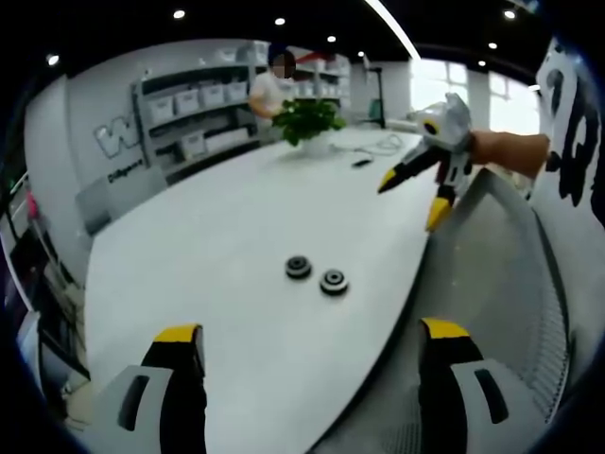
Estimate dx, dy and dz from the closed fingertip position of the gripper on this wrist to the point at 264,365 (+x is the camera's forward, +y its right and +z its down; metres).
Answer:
(0.088, -0.057, 0.105)

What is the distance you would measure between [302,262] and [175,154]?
2.730 meters

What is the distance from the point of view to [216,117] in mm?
2340

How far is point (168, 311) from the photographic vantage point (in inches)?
10.71

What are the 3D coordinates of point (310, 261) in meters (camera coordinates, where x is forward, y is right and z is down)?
(0.352, 0.006, 0.051)

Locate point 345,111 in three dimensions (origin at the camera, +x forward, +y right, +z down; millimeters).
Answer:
(3759, 831, -2643)

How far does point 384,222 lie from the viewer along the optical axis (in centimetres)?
42.4

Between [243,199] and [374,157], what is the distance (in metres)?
0.634

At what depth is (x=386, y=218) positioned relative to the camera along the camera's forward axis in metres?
0.436

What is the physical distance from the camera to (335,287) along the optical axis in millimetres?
278

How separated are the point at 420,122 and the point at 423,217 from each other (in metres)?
0.264

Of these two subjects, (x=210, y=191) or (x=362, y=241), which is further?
(x=210, y=191)

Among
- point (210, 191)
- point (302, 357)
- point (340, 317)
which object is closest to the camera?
point (302, 357)

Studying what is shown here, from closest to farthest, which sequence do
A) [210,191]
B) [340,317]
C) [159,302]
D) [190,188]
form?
[340,317] < [159,302] < [210,191] < [190,188]

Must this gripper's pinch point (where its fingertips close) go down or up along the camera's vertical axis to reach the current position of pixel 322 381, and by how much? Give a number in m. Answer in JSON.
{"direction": "down", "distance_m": 0.112}

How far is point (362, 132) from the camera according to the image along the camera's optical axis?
1.595 meters

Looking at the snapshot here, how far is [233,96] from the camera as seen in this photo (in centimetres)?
187.5

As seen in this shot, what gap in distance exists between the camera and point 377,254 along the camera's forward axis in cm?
34.6

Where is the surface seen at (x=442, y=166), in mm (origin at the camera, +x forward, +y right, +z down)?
(238, 201, -97)

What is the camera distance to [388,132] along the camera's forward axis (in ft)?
5.292

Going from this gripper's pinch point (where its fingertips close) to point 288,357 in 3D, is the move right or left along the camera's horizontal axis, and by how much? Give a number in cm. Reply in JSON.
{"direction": "left", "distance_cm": 2.6}

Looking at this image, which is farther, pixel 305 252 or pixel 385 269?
pixel 305 252

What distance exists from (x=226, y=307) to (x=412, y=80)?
18.020ft

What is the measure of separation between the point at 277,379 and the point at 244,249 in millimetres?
271

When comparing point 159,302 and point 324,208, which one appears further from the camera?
point 324,208

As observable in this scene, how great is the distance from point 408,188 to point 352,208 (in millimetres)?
231

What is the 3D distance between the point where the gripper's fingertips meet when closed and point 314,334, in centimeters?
14.2
